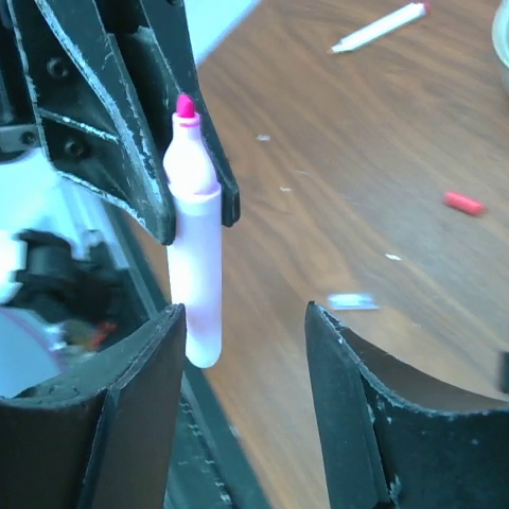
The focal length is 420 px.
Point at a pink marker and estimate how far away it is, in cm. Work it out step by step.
Pixel: (194, 253)
Edge pixels: (176, 231), (221, 230)
Span in pixels = √((221 - 176)² + (231 - 230)²) = 45 px
Real span ≈ 1.4 cm
Distance = focal length × real span / span in pixels = 420 × 1.4 / 45 = 13.1 cm
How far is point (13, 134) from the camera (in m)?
0.165
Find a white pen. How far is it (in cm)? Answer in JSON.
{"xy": [350, 41], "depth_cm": 50.2}
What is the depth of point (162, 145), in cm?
14.1
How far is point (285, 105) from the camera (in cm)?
52.5
